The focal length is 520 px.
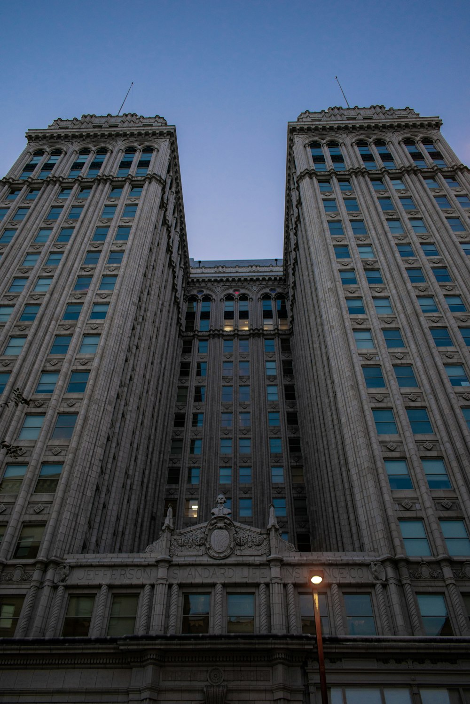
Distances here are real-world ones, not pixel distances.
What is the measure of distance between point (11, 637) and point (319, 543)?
2439 cm

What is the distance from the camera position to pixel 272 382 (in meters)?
60.8

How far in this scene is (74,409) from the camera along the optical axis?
36.8m

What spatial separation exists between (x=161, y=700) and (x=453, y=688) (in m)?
13.7

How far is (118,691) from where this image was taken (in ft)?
81.8

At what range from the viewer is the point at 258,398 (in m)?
58.7

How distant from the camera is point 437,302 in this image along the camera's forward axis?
42.8 metres

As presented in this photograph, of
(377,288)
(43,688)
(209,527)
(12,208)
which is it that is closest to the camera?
(43,688)

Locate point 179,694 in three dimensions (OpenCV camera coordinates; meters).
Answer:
(-2.61, 16.06, 24.59)

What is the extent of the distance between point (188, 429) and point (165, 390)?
5.05 meters

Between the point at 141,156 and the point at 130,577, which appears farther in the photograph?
the point at 141,156

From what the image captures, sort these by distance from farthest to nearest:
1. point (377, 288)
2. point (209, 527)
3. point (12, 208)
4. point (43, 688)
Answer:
1. point (12, 208)
2. point (377, 288)
3. point (209, 527)
4. point (43, 688)

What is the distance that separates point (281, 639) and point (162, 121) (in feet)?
197

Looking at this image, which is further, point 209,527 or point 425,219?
point 425,219

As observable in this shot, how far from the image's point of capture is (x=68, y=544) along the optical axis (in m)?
30.8

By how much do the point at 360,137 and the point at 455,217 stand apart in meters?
18.1

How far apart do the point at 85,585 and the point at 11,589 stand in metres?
3.99

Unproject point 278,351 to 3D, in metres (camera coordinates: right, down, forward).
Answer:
(5.29, -0.09, 63.88)

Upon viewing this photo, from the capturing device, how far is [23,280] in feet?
151

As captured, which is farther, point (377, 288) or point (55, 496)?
point (377, 288)

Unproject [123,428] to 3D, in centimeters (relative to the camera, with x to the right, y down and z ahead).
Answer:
(-871, 600, 4097)

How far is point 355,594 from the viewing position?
93.8 feet

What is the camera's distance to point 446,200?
173 feet
